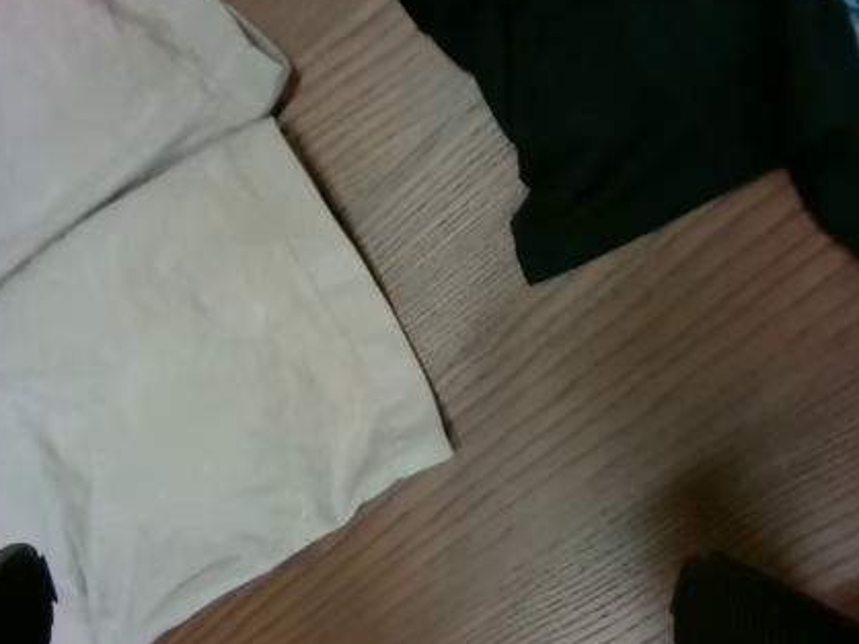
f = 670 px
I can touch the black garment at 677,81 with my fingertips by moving 125 millimetres to the right, 55 millimetres up and 214 millimetres forward.
